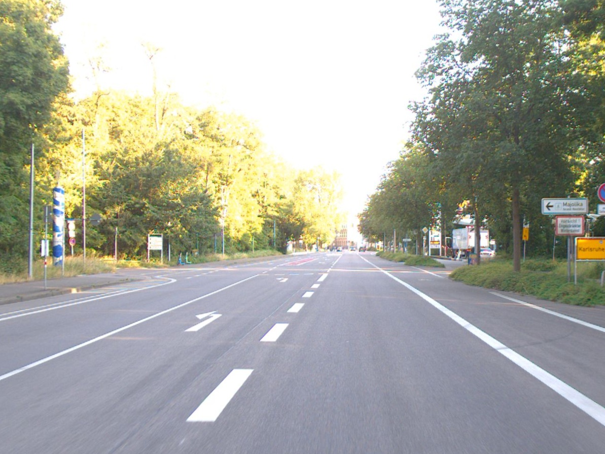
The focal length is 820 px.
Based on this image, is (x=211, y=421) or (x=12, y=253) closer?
(x=211, y=421)

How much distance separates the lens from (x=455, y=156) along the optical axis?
2964cm

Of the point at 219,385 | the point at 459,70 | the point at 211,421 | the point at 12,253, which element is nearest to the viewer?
the point at 211,421

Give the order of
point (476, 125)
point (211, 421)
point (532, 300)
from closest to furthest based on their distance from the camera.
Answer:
point (211, 421)
point (532, 300)
point (476, 125)

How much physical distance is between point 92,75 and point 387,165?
95.1 feet

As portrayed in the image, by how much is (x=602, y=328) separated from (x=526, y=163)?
12.2 m

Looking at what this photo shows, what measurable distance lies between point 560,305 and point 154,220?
4991 cm

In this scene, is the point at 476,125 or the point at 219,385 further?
the point at 476,125

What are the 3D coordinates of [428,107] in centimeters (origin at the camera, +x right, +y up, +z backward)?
(474, 430, -3064)

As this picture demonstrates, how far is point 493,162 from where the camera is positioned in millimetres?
28880

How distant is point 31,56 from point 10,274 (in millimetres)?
14774

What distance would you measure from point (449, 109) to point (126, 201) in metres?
44.0

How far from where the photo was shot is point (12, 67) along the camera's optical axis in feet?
103

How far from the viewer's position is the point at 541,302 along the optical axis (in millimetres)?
24383

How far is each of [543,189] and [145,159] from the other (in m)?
46.1

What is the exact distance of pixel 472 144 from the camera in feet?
93.1

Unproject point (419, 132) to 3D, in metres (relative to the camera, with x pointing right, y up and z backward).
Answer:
(4.64, 3.59, -32.42)

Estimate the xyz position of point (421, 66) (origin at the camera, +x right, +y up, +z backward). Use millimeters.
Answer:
(4782, 6133, -32769)

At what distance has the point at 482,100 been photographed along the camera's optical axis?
29505 millimetres

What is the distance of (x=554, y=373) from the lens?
1020 centimetres

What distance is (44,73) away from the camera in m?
32.3

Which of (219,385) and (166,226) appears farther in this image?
(166,226)

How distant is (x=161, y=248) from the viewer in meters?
68.6
